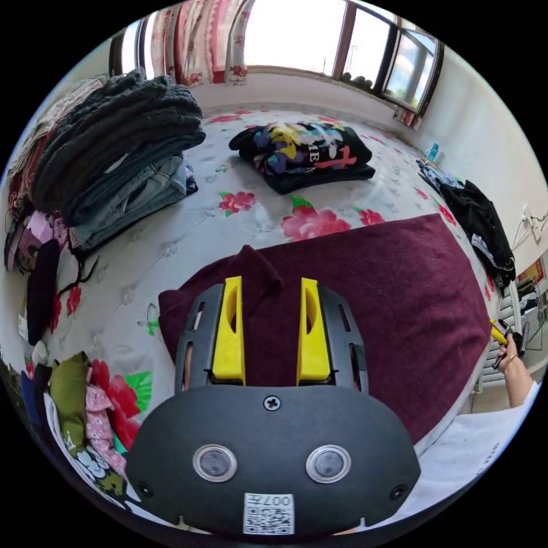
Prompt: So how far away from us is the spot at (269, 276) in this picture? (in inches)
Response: 9 inches.

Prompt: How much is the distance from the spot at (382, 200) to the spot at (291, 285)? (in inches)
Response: 15 inches.

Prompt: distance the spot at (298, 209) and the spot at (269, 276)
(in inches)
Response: 7 inches.

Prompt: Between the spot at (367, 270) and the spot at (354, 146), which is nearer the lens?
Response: The spot at (367, 270).

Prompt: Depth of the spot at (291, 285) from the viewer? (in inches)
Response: 9 inches.

